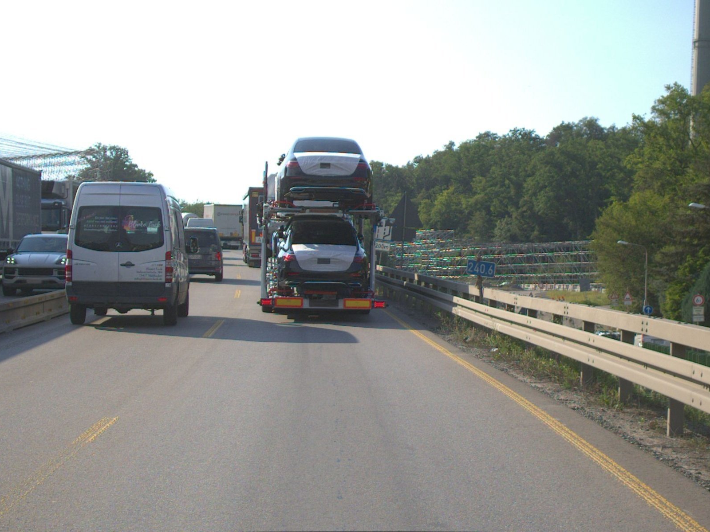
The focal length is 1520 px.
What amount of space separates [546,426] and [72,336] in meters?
13.0

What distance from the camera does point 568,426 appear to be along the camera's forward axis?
12.8 meters

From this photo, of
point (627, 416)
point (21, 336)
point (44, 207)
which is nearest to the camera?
point (627, 416)

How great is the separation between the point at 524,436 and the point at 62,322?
17005mm

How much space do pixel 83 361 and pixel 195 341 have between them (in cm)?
445

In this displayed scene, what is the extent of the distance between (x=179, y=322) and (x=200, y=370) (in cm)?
979

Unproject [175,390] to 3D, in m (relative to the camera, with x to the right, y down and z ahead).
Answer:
(-1.82, 1.26, 15.49)

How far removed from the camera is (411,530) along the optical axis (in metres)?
8.08

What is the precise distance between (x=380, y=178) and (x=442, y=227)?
976 inches

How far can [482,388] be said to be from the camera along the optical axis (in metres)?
16.1

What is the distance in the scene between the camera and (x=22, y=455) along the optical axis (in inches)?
426

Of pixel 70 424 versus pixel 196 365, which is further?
pixel 196 365

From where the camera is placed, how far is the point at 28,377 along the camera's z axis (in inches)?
661

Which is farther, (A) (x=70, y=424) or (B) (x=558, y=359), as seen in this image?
(B) (x=558, y=359)

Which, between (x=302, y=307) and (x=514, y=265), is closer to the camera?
(x=514, y=265)

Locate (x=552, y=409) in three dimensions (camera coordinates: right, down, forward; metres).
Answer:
(1.82, 1.32, 13.99)

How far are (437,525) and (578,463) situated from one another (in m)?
2.65

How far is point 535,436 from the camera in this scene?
11987 millimetres

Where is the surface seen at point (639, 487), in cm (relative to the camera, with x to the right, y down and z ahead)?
(179, 138, 955)

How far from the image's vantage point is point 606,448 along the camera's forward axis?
11.4 m

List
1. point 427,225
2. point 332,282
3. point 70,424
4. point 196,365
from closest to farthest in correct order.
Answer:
point 70,424 < point 196,365 < point 332,282 < point 427,225

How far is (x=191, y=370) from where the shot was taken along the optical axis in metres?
17.9

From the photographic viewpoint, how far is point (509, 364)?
65.3 feet
